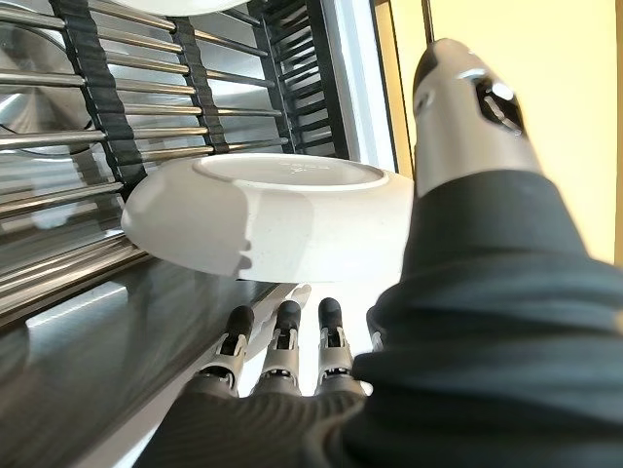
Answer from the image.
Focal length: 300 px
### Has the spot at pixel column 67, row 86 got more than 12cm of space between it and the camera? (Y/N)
Y

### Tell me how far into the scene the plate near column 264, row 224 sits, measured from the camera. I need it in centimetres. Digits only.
10.7

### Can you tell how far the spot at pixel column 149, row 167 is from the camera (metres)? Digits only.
0.213

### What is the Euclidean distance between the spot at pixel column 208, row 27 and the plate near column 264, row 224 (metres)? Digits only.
0.261

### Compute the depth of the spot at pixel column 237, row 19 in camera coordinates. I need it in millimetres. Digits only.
307

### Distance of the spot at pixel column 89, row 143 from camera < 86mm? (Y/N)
N

